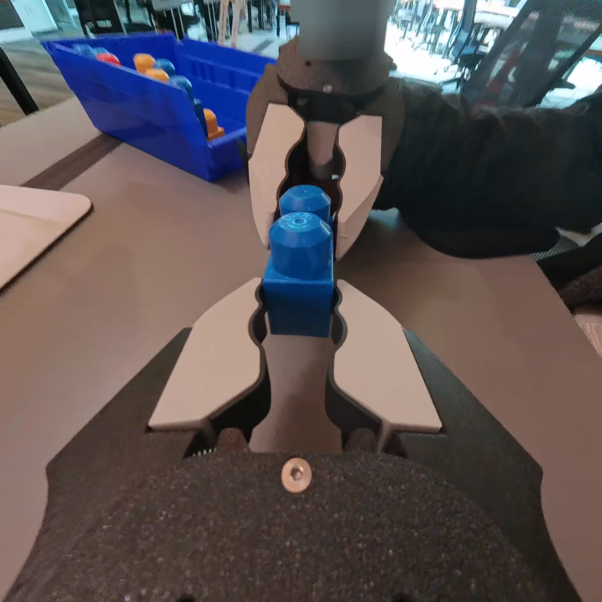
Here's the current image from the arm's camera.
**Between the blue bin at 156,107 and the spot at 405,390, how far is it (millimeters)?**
385

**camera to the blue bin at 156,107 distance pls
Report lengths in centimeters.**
29.1

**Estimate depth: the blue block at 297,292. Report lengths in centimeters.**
11.5

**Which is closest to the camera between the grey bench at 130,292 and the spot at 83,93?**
grey bench at 130,292

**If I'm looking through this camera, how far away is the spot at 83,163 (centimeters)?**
34.5

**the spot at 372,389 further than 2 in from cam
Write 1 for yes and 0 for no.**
1

